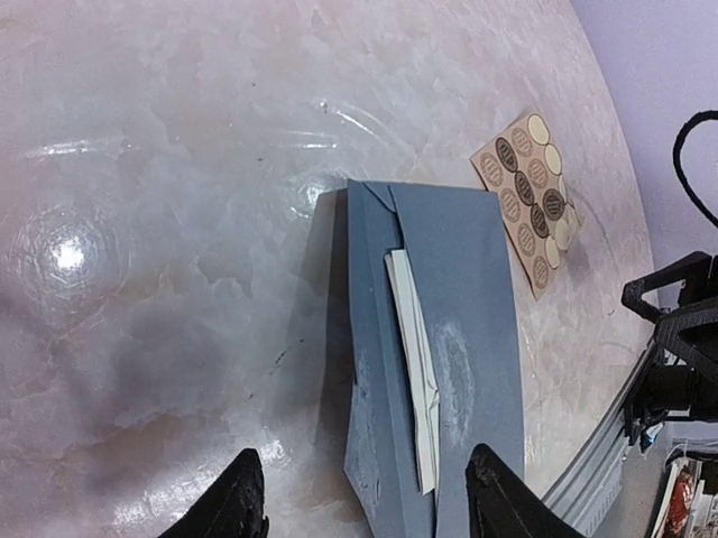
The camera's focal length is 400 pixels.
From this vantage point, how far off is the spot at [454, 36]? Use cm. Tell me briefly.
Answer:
Relative to the camera, the spot at [454, 36] sits at a depth of 25.4 cm.
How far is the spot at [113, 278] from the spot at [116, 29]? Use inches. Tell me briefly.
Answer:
The distance of the spot at [113, 278] from the spot at [116, 29] is about 4.2 in.
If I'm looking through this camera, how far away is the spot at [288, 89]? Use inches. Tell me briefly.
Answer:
The spot at [288, 89] appears at a camera distance of 6.7 in.
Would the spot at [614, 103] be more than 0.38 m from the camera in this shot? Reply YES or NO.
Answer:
YES
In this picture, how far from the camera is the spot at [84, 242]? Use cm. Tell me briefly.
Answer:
The spot at [84, 242] has a depth from the camera of 11.5 cm.
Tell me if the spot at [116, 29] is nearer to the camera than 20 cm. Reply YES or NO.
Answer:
YES
